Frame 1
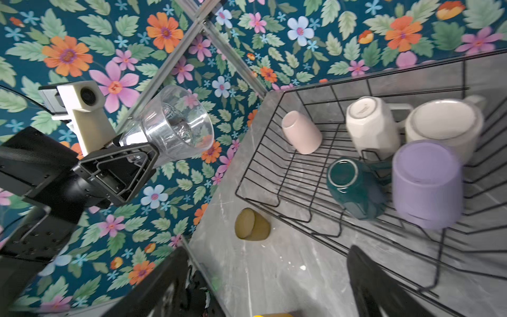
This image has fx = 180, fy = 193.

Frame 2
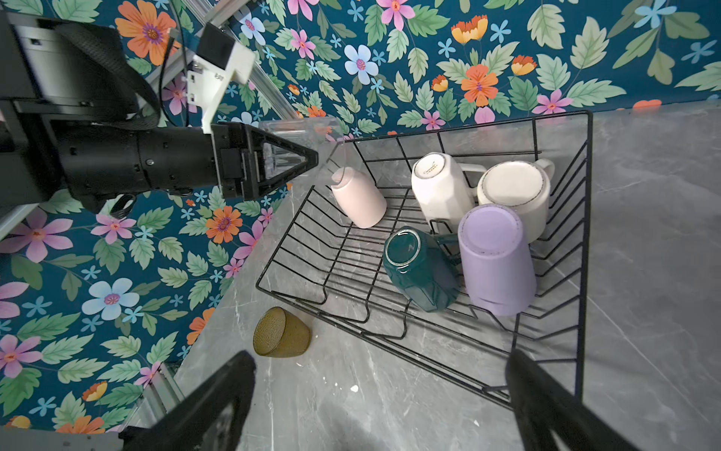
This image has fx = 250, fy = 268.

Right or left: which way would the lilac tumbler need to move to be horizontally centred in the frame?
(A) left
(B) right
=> A
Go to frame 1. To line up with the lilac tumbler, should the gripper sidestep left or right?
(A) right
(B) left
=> A
